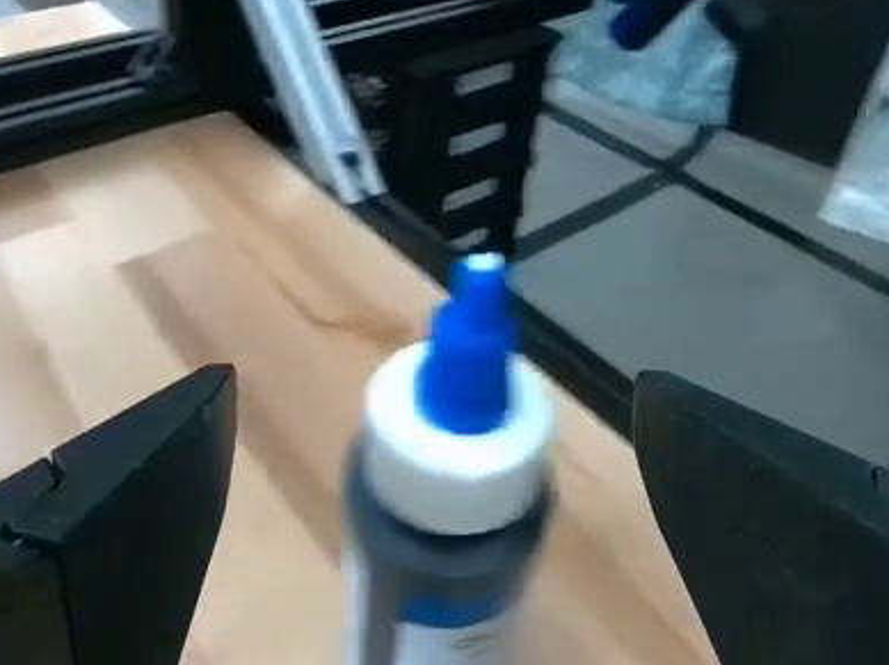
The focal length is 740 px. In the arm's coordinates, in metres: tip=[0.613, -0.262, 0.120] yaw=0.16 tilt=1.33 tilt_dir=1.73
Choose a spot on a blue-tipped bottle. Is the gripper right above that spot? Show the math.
Blue-tipped bottle: at (444, 467)
Spot straight below the gripper: (451, 407)
Error right in the image: about -0.001 m
Error up in the image: about -0.011 m
Image right, in the arm's axes = (cos(yaw), sin(yaw)) = (cos(0.16), sin(0.16)) = (0.987, 0.159)
Image up, in the arm's axes = (-sin(yaw), cos(yaw)) = (-0.159, 0.987)
Move = error right * image right + error up * image up = -0.001 * (0.987, 0.159) + (-0.011) * (-0.159, 0.987) = (0.001, -0.011) m
Goal = tip + move = (0.613, -0.262) + (0.001, -0.011) = (0.614, -0.273) m
Length of the move = sqrt(0.001^2 + (-0.011)^2) = 0.011 m
Lined up (within 0.02 m)? 0.011 < 0.02, so yes
